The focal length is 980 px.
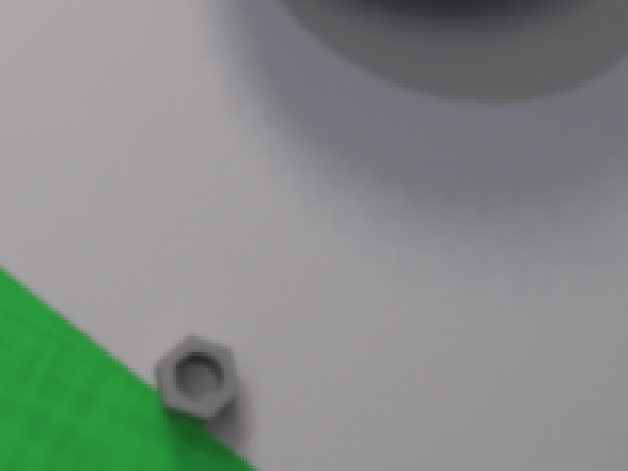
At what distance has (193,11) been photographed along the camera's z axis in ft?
0.800

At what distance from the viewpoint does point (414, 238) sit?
0.234 m

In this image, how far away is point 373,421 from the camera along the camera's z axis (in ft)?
0.703

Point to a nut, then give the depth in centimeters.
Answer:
(203, 357), 20.5 centimeters

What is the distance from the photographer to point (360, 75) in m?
0.248

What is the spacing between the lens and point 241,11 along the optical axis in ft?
0.811

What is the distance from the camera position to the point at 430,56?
0.835 feet

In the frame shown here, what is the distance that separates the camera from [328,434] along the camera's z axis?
0.211m
